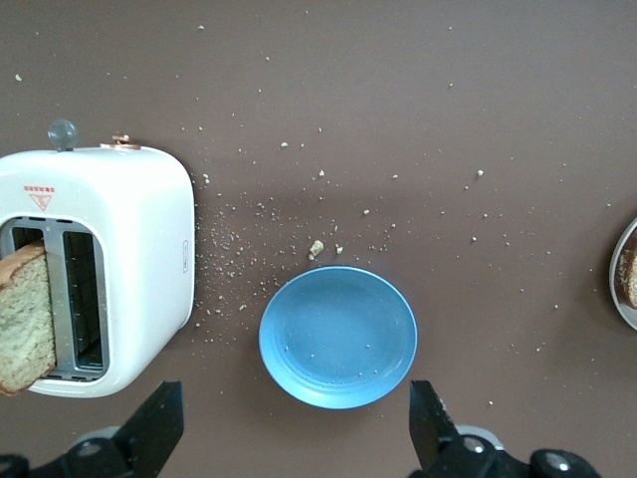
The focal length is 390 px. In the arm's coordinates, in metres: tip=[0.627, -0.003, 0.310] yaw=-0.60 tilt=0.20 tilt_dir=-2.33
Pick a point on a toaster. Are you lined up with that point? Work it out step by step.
Toaster: at (129, 258)
Spot straight below the gripper: (320, 221)
Gap right in the image ~ -0.157 m
Gap up in the image ~ 0.006 m, ignoring height (the point only appears below the landing spot because of the viewpoint)
Image right, in the arm's axes = (cos(yaw), sin(yaw)) = (cos(-0.60), sin(-0.60)) = (0.825, -0.565)
Image up, in the arm's axes = (-sin(yaw), cos(yaw)) = (0.565, 0.825)
Move = gap right * image right + gap up * image up = -0.157 * (0.825, -0.565) + 0.006 * (0.565, 0.825) = (-0.126, 0.094) m
Target = tip + move = (0.627, -0.003) + (-0.126, 0.094) = (0.501, 0.091) m
Distance to move = sqrt((-0.126)**2 + 0.094**2) = 0.157 m
Lined up (within 0.02 m)? 0.157 >= 0.02, so no
